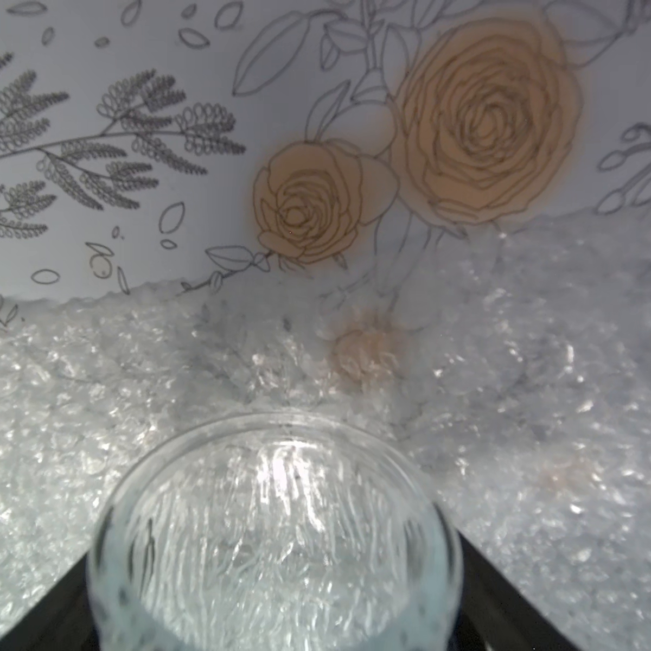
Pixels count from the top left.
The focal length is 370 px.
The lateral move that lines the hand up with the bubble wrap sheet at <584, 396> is 8.1 centimetres to the right.
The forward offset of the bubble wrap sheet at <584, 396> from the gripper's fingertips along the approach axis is 1.7 centimetres.
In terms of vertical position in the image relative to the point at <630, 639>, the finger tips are further up.
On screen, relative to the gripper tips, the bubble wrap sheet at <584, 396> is higher.
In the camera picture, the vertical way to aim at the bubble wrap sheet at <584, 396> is up.
